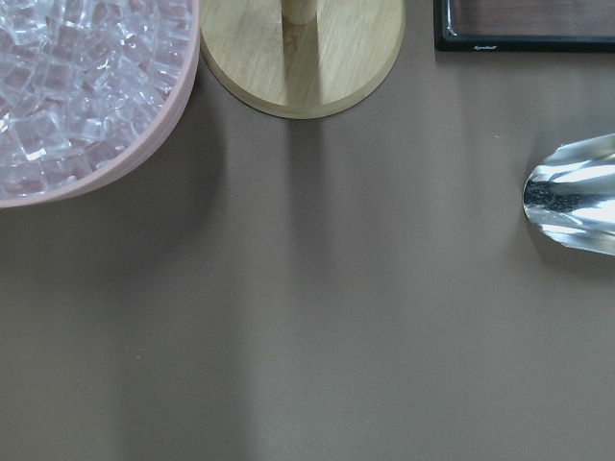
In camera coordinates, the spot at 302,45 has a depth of 0.31 meters.
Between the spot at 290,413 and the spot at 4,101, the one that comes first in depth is the spot at 4,101.
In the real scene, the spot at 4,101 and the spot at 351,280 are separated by 0.25 meters, point to point.
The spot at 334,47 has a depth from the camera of 0.32 meters.
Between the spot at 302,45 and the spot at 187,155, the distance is 0.11 meters.
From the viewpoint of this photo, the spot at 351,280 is 0.32 meters away.
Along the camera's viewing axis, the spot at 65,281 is 0.31 meters out.
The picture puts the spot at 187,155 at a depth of 0.32 meters.
